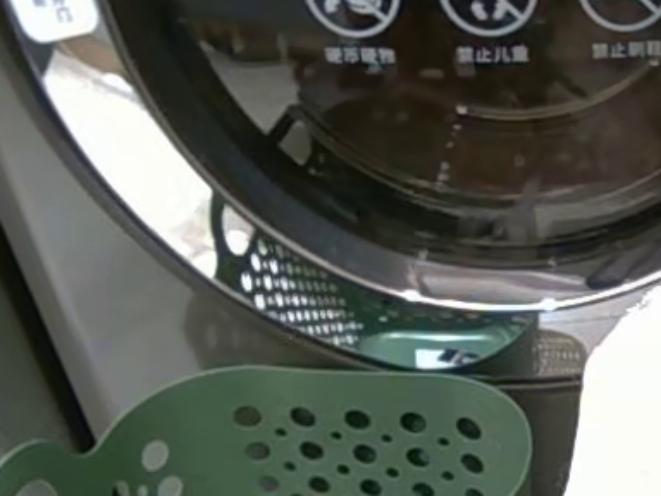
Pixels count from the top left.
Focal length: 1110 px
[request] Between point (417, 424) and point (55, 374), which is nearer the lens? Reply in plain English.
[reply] That would be point (417, 424).
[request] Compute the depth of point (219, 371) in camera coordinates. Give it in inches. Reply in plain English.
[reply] Approximately 31.2 inches.
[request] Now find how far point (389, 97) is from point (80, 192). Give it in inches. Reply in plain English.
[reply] approx 8.2 inches
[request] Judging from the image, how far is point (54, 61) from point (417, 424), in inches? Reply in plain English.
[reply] Around 12.1 inches, point to point.
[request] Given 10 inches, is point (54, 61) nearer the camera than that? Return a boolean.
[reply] False
